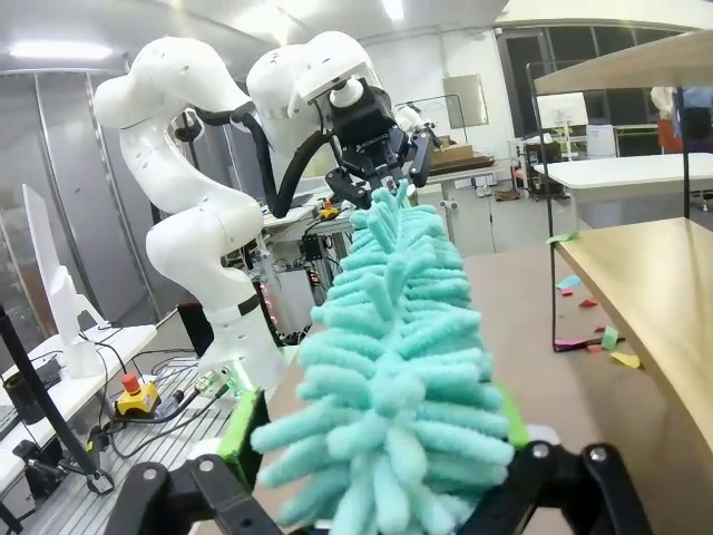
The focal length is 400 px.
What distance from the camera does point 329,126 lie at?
0.489 metres

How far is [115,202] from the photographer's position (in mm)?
3386

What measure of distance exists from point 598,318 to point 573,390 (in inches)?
7.03

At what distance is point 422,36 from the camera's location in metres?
5.404

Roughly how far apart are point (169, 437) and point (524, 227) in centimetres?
372.5

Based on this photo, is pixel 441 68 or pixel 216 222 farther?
pixel 441 68

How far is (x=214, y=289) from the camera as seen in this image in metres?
0.715

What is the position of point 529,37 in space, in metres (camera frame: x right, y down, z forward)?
(2.768, -3.857, 5.213)

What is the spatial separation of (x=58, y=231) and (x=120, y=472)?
9.753 ft

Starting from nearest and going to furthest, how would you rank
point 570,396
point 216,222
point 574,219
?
1. point 570,396
2. point 216,222
3. point 574,219

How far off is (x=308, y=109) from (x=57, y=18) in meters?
2.979

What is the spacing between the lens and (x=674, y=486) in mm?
242

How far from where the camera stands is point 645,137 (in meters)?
5.052

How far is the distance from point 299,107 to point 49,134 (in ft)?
11.157

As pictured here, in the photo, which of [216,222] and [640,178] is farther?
[640,178]

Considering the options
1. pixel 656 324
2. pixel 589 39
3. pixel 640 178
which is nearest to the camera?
pixel 656 324

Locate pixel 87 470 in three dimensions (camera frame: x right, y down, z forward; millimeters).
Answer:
(-419, 300, 472)

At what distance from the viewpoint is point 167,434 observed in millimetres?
691

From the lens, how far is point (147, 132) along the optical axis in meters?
0.648

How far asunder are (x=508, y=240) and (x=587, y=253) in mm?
3350

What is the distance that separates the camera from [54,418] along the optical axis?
434 millimetres

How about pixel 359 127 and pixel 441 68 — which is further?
pixel 441 68

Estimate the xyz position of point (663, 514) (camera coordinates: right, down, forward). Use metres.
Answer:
(0.260, 0.200, 0.223)
